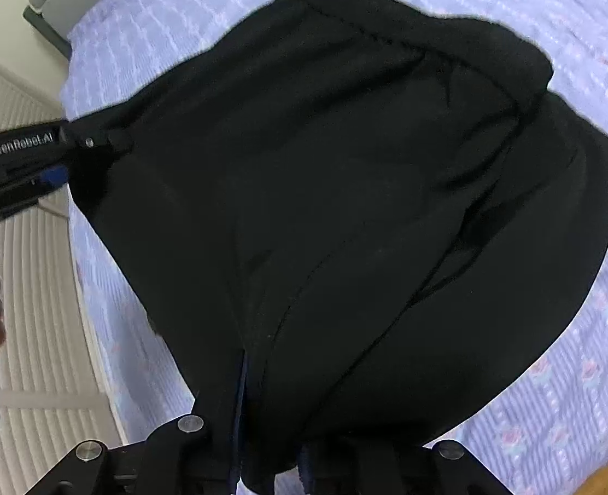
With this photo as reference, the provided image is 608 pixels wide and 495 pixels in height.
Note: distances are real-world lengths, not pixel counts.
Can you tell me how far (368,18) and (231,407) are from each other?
0.694 feet

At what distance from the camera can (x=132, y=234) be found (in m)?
0.183

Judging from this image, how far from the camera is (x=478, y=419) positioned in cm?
23.8

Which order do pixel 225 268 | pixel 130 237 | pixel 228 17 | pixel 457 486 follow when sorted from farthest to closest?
pixel 228 17 → pixel 130 237 → pixel 225 268 → pixel 457 486

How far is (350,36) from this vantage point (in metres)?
0.170

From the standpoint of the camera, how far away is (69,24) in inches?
39.34

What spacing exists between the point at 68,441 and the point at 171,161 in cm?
93.9

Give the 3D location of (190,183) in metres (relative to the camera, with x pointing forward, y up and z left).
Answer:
(0.179, 0.037, 0.063)

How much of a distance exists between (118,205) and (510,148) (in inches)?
9.08

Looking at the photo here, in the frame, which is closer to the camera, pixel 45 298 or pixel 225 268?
pixel 225 268

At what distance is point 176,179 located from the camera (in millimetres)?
183

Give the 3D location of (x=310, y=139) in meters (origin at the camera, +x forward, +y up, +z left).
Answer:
(0.163, 0.054, -0.004)

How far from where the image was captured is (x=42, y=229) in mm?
1060

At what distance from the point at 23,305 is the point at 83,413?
404mm

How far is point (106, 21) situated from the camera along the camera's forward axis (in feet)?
2.814

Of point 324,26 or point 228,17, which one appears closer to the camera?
point 324,26

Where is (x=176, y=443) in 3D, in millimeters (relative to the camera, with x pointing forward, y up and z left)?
(64, -45, 28)

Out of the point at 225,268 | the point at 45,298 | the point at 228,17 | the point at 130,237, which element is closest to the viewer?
the point at 225,268

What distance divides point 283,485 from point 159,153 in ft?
1.012

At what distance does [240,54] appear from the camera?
0.649 feet

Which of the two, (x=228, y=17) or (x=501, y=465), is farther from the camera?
(x=228, y=17)

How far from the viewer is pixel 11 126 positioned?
3.536ft

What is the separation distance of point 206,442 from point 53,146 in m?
0.192
